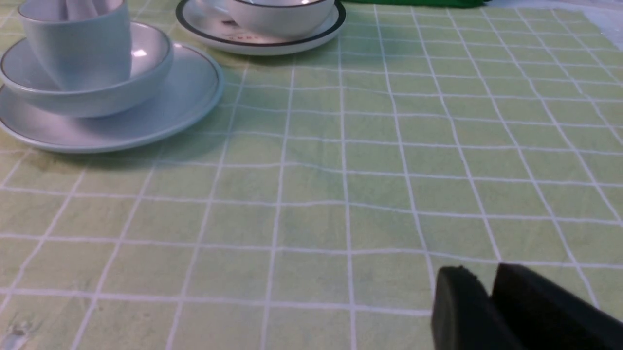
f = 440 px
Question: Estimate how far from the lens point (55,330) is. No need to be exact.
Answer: About 236 mm.

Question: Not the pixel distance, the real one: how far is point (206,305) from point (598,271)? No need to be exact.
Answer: I get 243 mm.

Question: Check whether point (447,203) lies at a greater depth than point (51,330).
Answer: yep

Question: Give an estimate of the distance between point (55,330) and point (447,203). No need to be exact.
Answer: About 256 mm.

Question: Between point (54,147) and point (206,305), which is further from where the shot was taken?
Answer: Point (54,147) is more distant.

